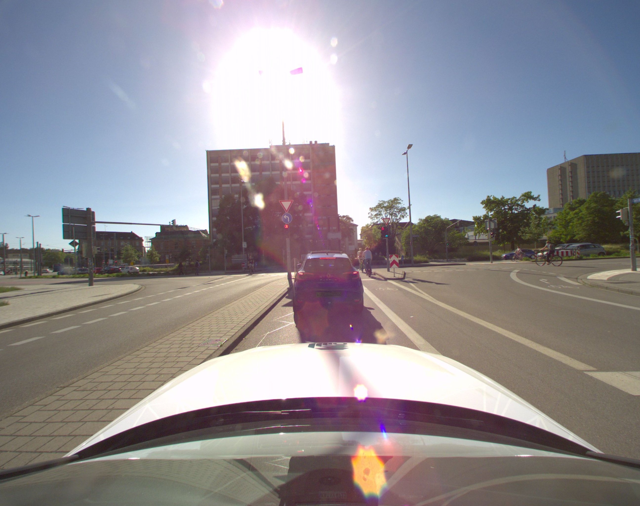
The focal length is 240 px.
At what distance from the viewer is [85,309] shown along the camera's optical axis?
326 inches

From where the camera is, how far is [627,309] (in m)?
5.80

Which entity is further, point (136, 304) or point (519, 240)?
point (519, 240)

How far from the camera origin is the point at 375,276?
586 inches

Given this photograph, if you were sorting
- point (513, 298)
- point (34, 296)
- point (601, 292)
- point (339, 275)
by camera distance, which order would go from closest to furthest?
point (339, 275) → point (513, 298) → point (601, 292) → point (34, 296)

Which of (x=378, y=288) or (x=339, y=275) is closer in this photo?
(x=339, y=275)

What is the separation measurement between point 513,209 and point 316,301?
56.3m

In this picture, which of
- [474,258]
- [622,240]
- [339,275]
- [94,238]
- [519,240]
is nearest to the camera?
[339,275]

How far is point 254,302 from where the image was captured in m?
7.15

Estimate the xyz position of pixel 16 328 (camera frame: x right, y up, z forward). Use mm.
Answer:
(-8063, -1982, 6265)

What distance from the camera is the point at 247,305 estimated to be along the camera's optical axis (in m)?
6.67

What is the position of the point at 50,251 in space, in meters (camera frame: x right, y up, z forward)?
(-63.02, -0.08, 55.08)

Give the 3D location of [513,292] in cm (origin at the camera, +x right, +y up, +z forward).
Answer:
(673, -144, 850)

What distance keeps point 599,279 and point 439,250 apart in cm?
4645

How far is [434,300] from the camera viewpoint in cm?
739

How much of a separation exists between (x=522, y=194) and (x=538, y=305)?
50612 mm

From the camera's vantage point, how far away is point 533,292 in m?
8.50

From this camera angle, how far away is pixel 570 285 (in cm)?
955

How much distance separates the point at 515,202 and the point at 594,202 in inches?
630

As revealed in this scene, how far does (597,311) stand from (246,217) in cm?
5166

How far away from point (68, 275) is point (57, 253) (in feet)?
69.1

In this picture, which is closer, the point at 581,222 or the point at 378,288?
the point at 378,288

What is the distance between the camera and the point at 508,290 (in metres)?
8.90
